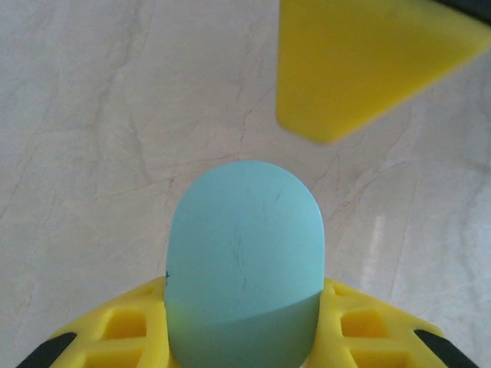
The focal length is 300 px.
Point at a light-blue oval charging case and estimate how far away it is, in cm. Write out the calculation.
Pixel: (244, 287)
Edges: (166, 264), (324, 264)
Size in pixels = 324 - 166 = 158 px
True size ≈ 3.9 cm
Distance from the camera = focal length * true size / size in pixels = 300 * 3.9 / 158 = 7.4 cm
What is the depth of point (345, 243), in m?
0.231
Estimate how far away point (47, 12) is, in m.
0.276
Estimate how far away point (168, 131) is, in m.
0.249
